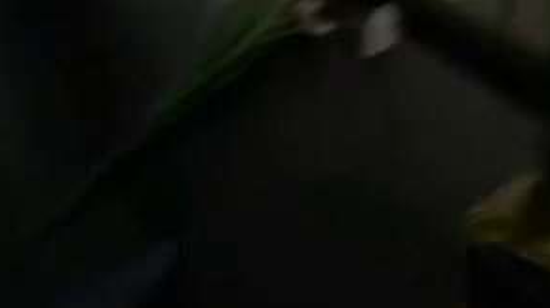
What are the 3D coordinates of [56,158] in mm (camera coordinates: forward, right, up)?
(380, -135, -3)

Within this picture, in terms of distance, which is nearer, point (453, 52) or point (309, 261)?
point (309, 261)

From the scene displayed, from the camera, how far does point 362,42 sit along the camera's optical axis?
44.2cm

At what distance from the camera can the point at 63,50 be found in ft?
1.530

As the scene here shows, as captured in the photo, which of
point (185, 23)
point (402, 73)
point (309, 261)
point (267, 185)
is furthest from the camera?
point (185, 23)

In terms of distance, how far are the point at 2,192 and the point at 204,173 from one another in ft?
0.393

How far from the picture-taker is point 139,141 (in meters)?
0.383

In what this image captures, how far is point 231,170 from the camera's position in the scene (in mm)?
362

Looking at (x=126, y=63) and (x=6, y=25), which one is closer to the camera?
(x=126, y=63)

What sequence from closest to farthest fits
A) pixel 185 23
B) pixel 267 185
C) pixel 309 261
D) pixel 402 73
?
pixel 309 261, pixel 267 185, pixel 402 73, pixel 185 23

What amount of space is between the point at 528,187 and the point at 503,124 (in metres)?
0.167

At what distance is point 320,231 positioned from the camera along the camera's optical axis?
32.7 centimetres

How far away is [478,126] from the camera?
37.5cm

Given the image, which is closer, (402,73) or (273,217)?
(273,217)

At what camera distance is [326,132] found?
0.379 metres

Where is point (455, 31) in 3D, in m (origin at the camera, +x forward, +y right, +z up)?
(0.420, 0.123, 0.083)

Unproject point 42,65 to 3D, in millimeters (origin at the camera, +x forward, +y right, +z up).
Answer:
(454, -171, 65)

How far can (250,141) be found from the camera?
1.240 feet

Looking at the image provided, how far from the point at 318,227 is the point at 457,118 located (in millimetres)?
119

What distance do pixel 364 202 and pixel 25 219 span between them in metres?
0.190

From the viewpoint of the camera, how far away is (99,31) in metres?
0.479

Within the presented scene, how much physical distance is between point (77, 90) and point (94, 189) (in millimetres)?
100
